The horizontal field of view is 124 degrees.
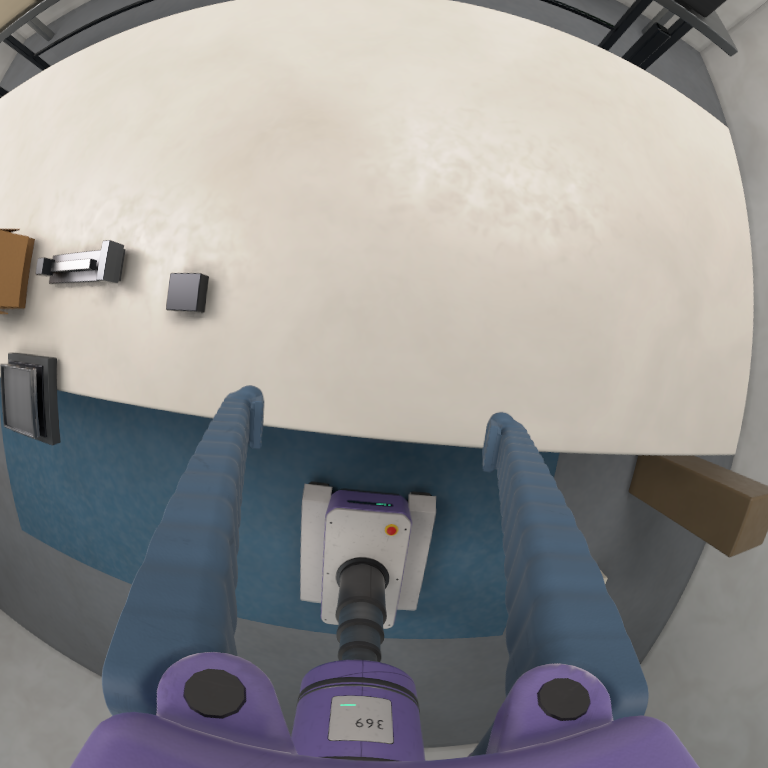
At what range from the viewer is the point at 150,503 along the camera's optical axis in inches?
53.58

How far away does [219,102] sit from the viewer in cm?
45.7

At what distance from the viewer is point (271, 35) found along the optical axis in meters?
0.438

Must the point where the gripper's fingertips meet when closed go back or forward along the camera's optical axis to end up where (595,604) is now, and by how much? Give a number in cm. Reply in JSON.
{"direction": "back", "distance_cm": 23.8}

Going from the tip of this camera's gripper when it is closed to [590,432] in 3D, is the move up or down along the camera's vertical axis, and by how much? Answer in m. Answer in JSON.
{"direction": "down", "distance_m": 0.049}

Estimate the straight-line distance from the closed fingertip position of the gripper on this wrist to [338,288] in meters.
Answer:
0.281

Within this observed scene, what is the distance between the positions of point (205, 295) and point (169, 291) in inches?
2.40

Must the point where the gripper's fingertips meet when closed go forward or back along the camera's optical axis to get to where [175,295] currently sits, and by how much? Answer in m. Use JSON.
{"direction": "forward", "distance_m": 0.171}

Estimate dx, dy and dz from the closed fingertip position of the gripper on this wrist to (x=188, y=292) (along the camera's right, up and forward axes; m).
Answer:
(-0.292, 0.177, 0.172)

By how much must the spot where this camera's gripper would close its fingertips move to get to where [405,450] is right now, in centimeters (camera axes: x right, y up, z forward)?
(9.1, -22.3, 105.8)

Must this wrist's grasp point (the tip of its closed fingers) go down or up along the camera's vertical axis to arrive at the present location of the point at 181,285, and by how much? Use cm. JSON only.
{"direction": "up", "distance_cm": 18.9}

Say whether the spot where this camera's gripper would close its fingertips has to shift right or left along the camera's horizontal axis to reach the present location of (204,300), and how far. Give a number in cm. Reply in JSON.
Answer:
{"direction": "left", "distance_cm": 27.5}

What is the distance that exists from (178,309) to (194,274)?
59mm

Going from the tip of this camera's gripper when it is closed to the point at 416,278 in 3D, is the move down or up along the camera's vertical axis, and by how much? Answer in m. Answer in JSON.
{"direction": "up", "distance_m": 0.194}

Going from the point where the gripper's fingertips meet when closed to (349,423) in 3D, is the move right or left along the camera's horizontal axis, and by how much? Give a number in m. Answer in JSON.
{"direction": "left", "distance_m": 0.045}

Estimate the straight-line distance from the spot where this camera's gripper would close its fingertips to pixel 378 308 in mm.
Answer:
260

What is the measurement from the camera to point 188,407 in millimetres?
523

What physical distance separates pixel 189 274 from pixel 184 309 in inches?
2.16

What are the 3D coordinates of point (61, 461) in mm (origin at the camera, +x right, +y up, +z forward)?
(-1758, -423, 1325)

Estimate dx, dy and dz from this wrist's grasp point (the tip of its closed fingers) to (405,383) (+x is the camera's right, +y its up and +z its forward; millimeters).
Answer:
(40, 37, 228)
